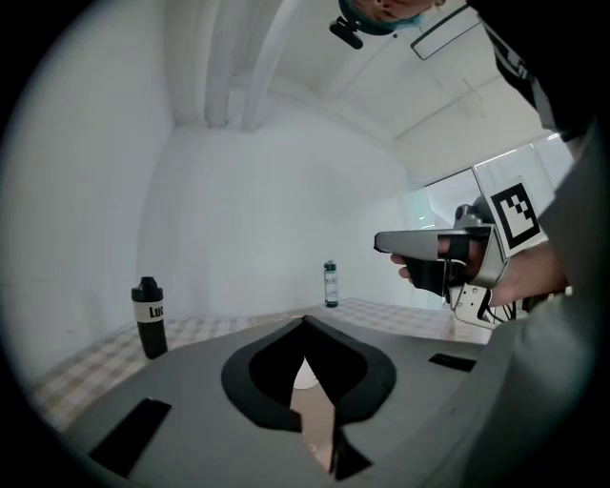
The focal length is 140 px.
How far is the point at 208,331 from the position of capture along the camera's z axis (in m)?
0.433

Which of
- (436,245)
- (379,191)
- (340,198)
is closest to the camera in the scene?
(436,245)

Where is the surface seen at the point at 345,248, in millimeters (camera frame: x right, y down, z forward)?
(285, 35, 975)

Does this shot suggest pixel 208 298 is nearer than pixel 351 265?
Yes

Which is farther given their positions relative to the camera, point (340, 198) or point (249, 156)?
point (340, 198)

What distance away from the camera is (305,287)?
0.795 meters

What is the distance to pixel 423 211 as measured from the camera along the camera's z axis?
1.846 m

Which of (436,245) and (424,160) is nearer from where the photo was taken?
(436,245)

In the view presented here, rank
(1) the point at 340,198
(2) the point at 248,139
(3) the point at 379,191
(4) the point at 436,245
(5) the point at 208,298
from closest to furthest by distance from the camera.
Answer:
(4) the point at 436,245, (5) the point at 208,298, (2) the point at 248,139, (1) the point at 340,198, (3) the point at 379,191

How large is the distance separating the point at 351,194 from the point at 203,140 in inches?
43.98

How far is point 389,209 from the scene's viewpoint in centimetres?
134.3

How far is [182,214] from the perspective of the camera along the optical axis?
57.4cm

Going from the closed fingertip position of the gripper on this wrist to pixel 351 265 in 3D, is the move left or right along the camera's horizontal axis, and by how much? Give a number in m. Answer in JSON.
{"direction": "right", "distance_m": 0.320}

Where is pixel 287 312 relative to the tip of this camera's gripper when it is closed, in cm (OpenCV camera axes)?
(-9.8, 30.8, 59.5)

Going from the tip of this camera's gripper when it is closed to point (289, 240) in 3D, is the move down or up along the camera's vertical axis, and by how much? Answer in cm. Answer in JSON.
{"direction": "up", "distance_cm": 6.8}

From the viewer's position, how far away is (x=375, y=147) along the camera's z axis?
153.0 cm

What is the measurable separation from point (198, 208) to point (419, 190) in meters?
2.898

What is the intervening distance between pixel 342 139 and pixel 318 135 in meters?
0.309

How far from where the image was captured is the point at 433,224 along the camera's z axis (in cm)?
195.0

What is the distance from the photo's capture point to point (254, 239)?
71.9 centimetres

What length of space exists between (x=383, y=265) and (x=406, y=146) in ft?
7.968

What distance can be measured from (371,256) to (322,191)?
63.7cm

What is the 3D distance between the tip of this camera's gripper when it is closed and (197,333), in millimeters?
565

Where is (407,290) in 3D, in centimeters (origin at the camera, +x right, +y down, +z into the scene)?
(109.0, 49.9, 129.2)

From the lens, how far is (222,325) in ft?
1.628

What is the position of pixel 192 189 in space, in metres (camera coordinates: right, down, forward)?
(-0.585, -0.282, 0.609)

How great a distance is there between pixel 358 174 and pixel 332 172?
1.090 feet
